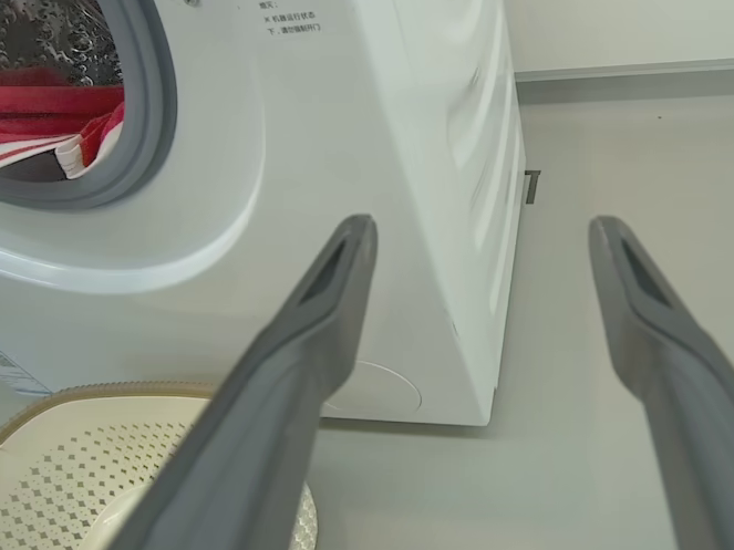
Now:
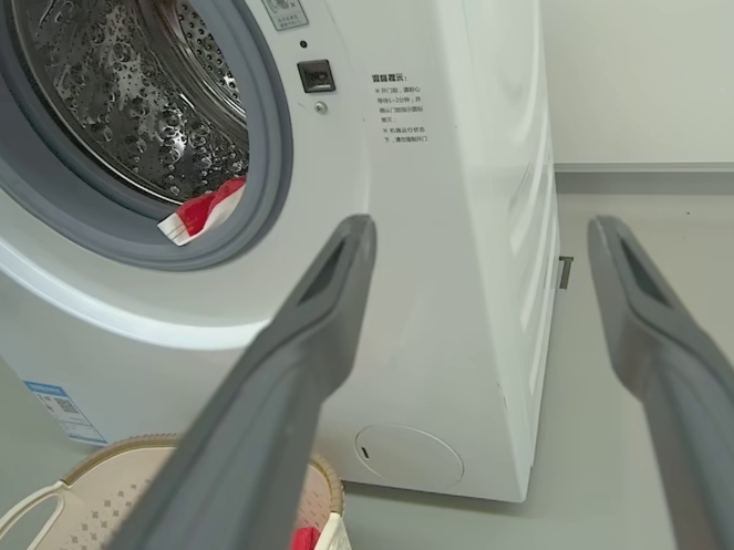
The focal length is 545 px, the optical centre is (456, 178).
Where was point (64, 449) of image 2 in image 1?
[6, 401]
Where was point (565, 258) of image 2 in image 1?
[531, 172]
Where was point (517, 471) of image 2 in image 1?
[478, 398]
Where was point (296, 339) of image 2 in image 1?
on the gripper
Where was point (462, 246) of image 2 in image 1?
[382, 160]
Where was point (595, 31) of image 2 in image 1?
out of view
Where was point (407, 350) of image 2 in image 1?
hidden
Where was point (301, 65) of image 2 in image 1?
out of view
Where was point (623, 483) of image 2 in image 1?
[591, 398]
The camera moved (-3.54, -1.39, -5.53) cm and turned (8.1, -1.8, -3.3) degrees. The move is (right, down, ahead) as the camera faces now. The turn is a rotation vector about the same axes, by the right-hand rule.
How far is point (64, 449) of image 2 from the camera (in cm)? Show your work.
Match in image 1: (6, 401)
Lens distortion: too large to triangulate
Estimated depth ≈ 65.4 cm
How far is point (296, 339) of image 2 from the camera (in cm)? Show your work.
Match in image 1: it moves with the camera, so can't triangulate
Estimated depth ≈ 7.4 cm
